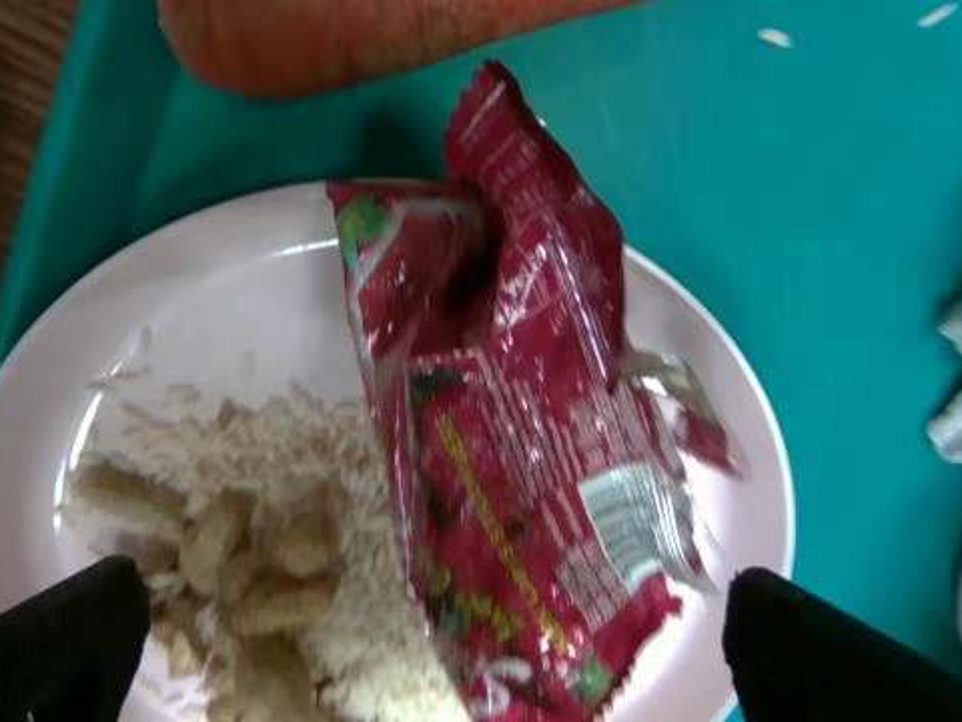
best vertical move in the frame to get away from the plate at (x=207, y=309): down
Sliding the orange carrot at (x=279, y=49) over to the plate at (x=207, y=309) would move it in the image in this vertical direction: down.
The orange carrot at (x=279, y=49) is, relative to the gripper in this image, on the left.
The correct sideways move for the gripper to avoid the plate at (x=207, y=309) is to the right.
